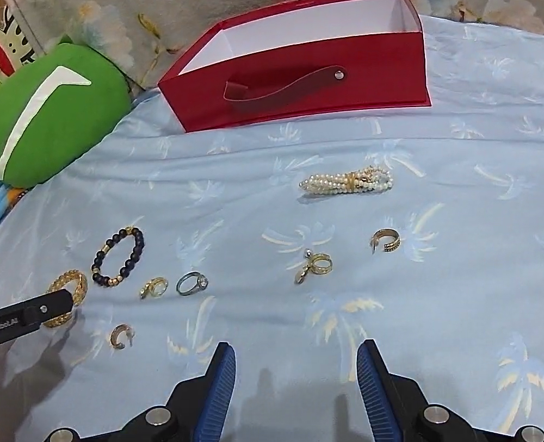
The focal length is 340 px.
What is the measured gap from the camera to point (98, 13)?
529 millimetres

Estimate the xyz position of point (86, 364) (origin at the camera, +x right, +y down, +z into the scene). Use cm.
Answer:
(-13.5, 9.7, 19.9)

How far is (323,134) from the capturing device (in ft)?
1.101

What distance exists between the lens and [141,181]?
1.246 ft

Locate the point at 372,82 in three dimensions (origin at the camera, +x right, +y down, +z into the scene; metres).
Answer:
(0.107, -0.157, 0.342)

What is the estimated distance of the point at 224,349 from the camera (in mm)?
109

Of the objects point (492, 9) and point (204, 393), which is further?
point (492, 9)

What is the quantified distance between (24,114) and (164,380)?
0.646 meters

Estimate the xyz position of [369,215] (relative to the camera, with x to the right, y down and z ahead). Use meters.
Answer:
(0.068, -0.005, 0.230)

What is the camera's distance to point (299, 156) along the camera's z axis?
30.9cm

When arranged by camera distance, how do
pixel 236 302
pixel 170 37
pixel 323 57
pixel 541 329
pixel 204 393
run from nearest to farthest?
pixel 204 393, pixel 541 329, pixel 236 302, pixel 323 57, pixel 170 37

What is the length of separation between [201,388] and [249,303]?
0.372ft

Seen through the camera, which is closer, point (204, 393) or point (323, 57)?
point (204, 393)

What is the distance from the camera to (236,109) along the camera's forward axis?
1.253 ft

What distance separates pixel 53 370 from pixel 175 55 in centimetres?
61.6

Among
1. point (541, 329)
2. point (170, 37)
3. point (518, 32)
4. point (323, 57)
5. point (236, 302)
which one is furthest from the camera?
point (170, 37)

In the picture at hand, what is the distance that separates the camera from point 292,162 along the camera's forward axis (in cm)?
30.6

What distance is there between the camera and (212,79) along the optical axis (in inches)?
15.11

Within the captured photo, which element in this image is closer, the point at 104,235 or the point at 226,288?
the point at 226,288

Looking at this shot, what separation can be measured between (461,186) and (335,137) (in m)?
0.139

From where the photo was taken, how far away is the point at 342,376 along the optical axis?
0.488ft

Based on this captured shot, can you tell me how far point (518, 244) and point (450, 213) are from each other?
0.053 meters

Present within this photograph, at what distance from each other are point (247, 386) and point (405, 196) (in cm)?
17.0
